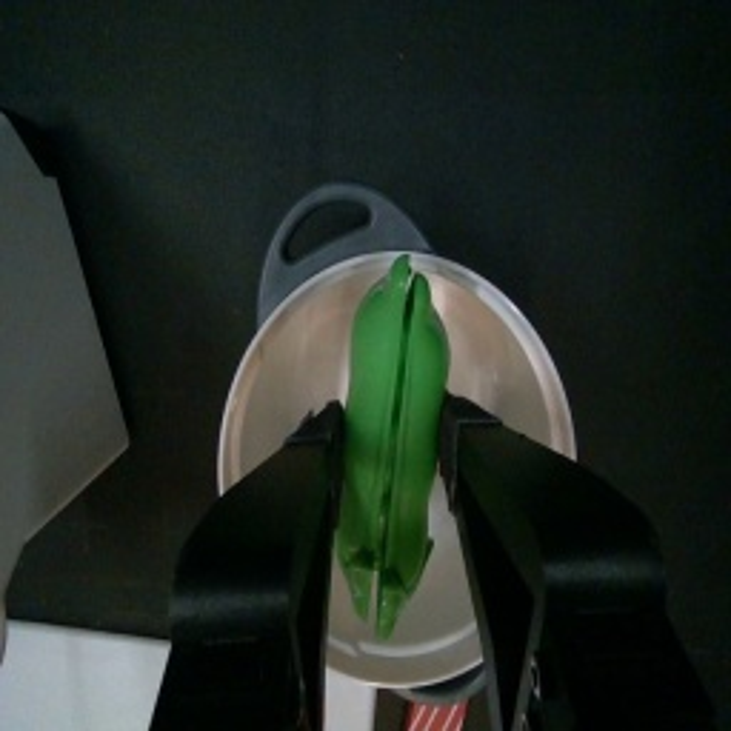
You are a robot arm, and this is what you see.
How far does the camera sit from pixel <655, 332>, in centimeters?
Estimated at 18 cm.
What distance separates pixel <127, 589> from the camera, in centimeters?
About 22 cm.
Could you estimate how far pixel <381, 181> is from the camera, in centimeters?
I'd say 18 cm.
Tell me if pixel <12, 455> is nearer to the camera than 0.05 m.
no
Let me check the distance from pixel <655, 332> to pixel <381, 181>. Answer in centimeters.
About 12 cm.
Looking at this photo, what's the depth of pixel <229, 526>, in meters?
Estimated at 0.08 m.
